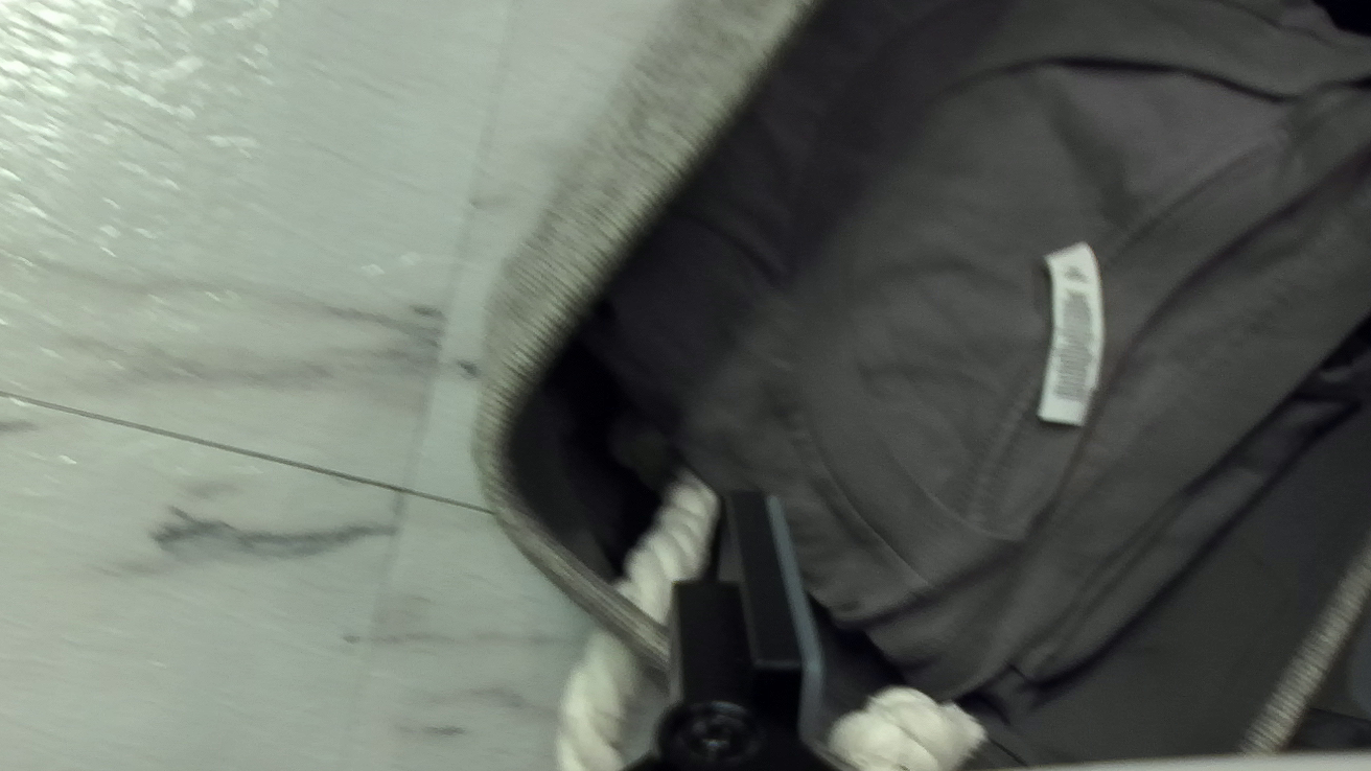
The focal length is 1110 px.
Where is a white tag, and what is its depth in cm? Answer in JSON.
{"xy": [1072, 264], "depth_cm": 32.9}
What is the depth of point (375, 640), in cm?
34.3
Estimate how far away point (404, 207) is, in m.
0.33
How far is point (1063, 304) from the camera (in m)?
0.33
